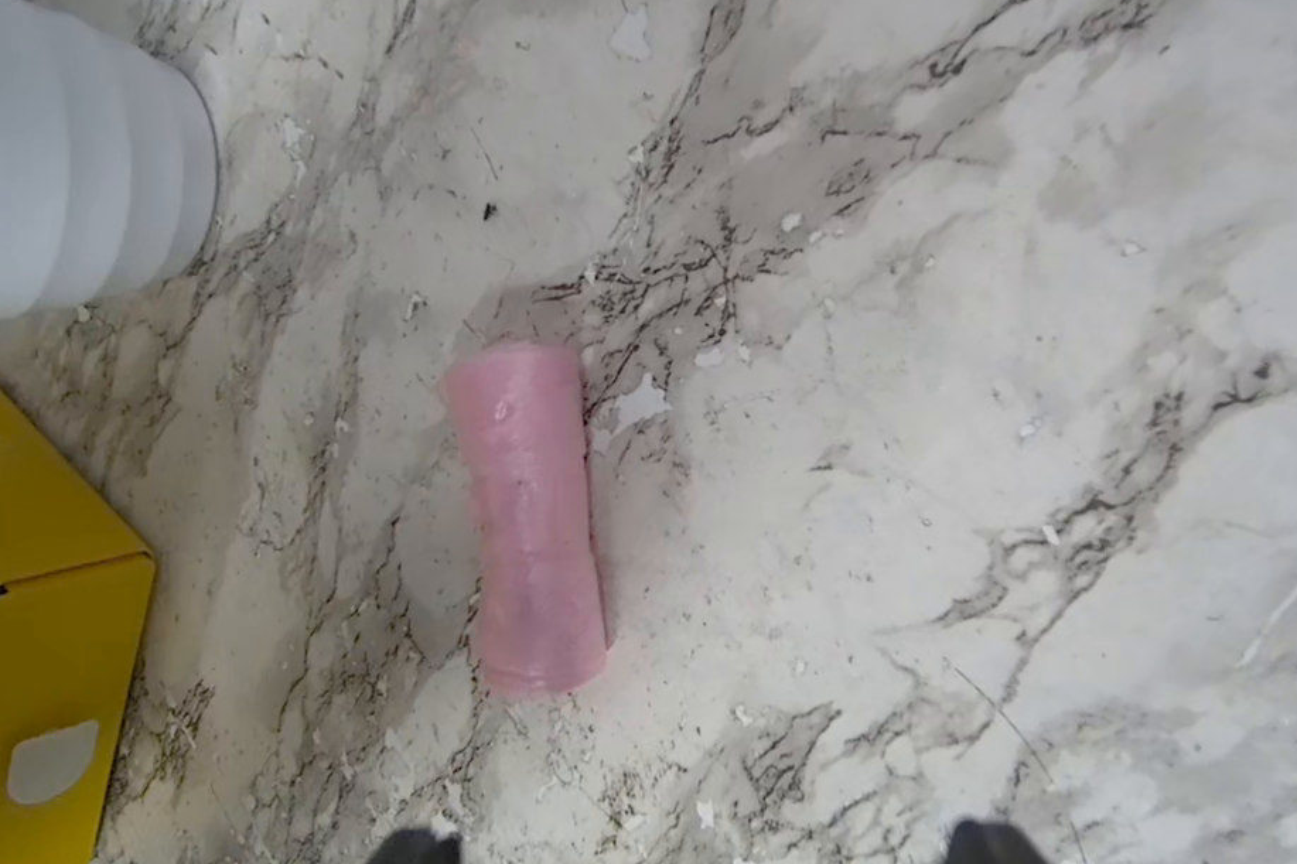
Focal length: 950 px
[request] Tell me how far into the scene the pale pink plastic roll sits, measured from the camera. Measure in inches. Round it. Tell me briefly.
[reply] About 11 inches.
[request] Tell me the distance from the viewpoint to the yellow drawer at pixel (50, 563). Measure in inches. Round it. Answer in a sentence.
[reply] Its depth is about 16 inches.
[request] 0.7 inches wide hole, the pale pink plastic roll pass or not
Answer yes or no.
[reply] No
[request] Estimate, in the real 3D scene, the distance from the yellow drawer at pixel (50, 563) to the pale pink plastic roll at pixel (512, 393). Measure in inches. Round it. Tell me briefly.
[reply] ~10 inches
